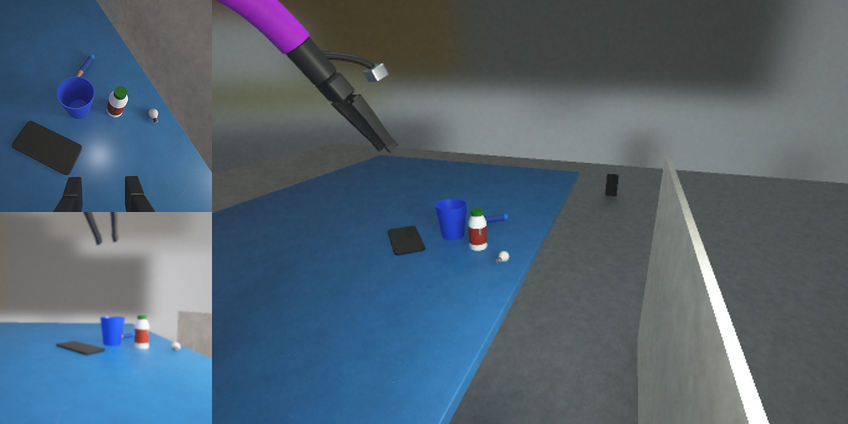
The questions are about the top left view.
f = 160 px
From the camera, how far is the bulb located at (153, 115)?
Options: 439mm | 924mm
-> 439mm
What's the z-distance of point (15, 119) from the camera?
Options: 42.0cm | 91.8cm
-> 42.0cm
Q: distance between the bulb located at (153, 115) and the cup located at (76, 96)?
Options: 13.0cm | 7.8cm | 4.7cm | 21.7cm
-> 21.7cm
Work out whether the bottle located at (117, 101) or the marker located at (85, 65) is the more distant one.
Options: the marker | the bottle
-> the marker
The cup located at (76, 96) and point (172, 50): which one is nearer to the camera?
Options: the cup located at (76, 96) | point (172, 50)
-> the cup located at (76, 96)
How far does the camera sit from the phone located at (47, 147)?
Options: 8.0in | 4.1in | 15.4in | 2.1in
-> 15.4in
